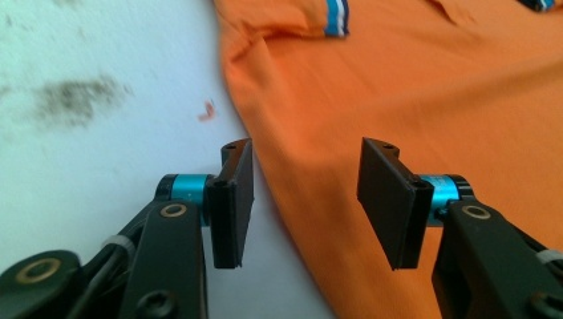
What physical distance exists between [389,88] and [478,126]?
0.060m

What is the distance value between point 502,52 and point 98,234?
11.40 inches

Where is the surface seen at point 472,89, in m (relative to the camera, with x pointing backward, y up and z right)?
(-0.187, 0.046, 0.124)

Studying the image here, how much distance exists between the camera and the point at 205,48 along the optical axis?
0.158m

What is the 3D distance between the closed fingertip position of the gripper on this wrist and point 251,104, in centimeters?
4.4

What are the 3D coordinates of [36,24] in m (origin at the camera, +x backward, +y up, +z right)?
(-0.140, 0.066, -0.120)

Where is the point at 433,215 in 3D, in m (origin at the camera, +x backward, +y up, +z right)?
(-0.078, -0.015, 0.041)

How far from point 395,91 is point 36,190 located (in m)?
0.180

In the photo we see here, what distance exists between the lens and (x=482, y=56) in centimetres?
21.6

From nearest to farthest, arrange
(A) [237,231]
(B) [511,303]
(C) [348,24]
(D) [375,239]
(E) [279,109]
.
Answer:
(B) [511,303]
(A) [237,231]
(D) [375,239]
(E) [279,109]
(C) [348,24]

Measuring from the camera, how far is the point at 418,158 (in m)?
0.150

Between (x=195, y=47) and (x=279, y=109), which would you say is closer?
(x=279, y=109)

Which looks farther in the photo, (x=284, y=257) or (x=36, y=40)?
(x=36, y=40)

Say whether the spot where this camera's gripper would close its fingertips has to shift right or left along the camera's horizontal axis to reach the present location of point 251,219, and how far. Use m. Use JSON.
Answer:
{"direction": "left", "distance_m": 0.022}

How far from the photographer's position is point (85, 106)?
12.2 centimetres

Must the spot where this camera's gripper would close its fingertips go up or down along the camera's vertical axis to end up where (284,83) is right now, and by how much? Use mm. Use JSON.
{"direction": "up", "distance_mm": 48}

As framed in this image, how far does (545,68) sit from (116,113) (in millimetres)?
292

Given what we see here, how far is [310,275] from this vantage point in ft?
0.313

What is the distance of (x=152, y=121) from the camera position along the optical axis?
126 millimetres

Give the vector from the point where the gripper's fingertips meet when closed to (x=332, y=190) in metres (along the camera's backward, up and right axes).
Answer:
(0.003, -0.004, 0.010)

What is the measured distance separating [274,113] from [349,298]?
0.261 ft

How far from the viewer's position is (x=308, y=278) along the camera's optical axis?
0.099 meters

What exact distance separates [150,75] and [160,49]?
2.0 cm

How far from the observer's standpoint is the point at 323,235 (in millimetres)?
98

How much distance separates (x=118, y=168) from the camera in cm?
11.2

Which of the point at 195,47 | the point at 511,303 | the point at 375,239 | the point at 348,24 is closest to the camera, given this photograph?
the point at 511,303
